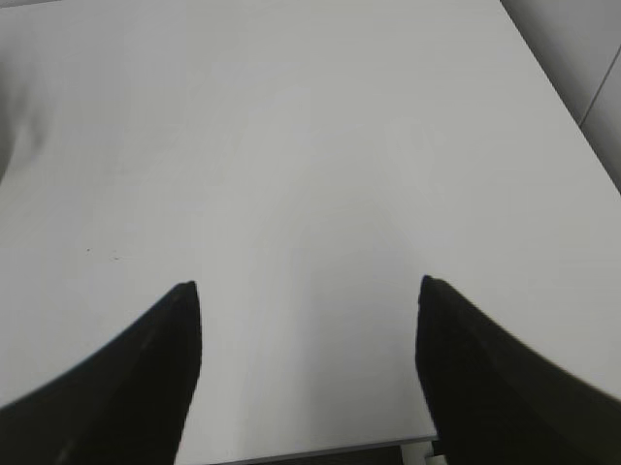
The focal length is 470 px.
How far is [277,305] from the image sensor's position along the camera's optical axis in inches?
14.07

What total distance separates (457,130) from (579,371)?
23.0cm

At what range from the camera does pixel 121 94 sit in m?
0.509

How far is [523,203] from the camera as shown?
397 millimetres

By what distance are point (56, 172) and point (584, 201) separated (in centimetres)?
46.8

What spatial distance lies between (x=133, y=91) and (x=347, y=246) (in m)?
0.299

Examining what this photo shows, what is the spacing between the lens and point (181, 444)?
30.5 centimetres

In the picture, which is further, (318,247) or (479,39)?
(479,39)

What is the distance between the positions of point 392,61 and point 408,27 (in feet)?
0.206

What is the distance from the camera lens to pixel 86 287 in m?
0.376

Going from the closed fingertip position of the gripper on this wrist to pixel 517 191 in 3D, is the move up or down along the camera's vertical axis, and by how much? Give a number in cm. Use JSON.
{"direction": "up", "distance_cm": 4.5}

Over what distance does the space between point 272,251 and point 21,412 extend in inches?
12.49

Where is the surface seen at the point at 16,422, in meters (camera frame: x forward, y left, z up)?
(0.065, 0.040, -0.028)

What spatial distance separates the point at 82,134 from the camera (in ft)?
1.569

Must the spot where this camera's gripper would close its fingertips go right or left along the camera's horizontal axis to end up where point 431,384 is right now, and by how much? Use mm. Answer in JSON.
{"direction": "right", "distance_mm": 29}

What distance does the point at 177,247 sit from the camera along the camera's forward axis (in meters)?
0.393

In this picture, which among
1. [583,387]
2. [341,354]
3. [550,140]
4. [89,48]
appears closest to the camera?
[583,387]

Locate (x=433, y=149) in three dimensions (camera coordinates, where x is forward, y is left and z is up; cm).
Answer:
(43.8, -11.0, 6.0)

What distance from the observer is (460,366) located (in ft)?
0.305

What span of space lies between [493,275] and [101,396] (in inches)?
13.18

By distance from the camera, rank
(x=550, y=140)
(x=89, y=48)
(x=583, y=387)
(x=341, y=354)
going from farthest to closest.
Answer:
(x=89, y=48) → (x=550, y=140) → (x=341, y=354) → (x=583, y=387)

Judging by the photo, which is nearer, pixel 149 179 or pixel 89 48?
pixel 149 179

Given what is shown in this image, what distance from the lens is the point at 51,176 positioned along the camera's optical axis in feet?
1.470

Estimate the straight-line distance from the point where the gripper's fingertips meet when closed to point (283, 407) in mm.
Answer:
220

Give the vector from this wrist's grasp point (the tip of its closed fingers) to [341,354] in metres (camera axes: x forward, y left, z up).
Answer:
(0.212, -0.021, -0.072)

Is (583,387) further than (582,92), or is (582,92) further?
(582,92)

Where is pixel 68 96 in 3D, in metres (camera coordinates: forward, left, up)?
(0.512, 0.261, 0.127)
